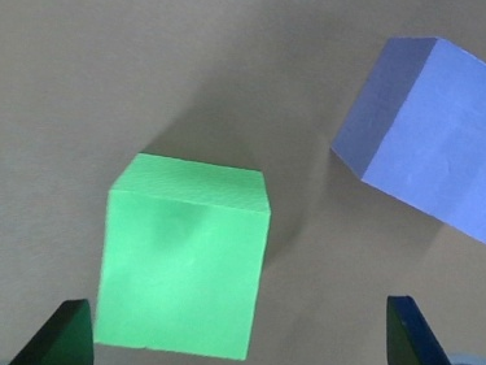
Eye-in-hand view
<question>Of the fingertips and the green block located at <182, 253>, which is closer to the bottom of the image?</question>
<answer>The fingertips are closer to the bottom edge than the green block located at <182, 253>.</answer>
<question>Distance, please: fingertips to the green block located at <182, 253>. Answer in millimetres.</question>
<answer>Looks like 30 millimetres.</answer>
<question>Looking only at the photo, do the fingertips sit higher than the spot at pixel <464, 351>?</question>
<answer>Yes.</answer>
